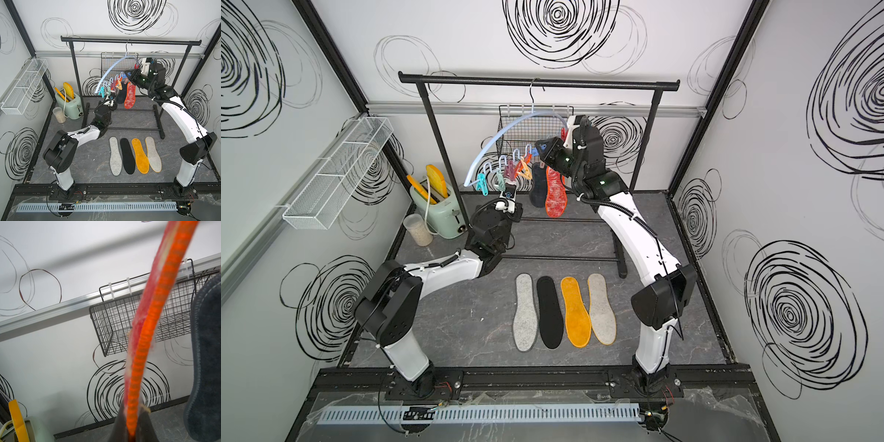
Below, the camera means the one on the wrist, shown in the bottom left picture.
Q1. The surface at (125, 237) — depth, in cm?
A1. 32.9 cm

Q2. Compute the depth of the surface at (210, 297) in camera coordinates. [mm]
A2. 91 mm

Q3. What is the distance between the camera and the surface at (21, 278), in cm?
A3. 39.9 cm

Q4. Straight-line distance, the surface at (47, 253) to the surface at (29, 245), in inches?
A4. 1.8 in

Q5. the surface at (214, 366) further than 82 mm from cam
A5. yes

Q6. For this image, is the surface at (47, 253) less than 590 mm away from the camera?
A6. yes

